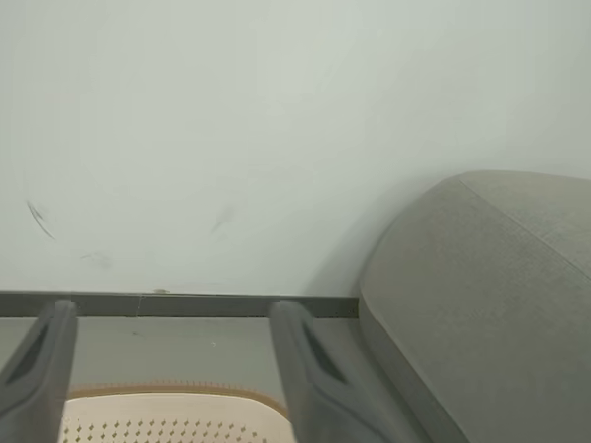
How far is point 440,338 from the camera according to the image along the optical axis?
2.148ft

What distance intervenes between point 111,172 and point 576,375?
0.538 metres

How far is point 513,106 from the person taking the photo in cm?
77.3

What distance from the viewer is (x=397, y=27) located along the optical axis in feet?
2.082

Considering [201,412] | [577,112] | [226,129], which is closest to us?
[201,412]

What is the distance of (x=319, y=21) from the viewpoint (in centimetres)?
59.2

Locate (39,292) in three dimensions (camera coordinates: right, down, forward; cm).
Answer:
(-36.3, 10.2, 64.4)

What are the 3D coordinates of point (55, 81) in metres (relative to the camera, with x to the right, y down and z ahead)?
(-0.260, -0.156, 0.505)

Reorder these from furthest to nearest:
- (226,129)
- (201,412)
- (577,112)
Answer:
(577,112)
(226,129)
(201,412)

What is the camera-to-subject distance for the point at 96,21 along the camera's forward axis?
0.492 meters

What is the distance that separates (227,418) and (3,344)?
345 mm

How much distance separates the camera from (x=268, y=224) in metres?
0.738

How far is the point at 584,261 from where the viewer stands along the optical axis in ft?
1.836

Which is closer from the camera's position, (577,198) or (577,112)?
(577,198)

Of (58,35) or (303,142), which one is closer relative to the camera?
(58,35)

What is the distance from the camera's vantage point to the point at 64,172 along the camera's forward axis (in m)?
0.566

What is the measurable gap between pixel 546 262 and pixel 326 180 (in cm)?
28.5

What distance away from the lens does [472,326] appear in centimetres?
61.6

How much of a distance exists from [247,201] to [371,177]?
0.185 m

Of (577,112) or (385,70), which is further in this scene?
(577,112)

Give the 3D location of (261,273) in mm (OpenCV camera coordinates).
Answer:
(-54, 84, 793)

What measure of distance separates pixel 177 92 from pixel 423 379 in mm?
479

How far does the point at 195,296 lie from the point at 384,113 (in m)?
0.383
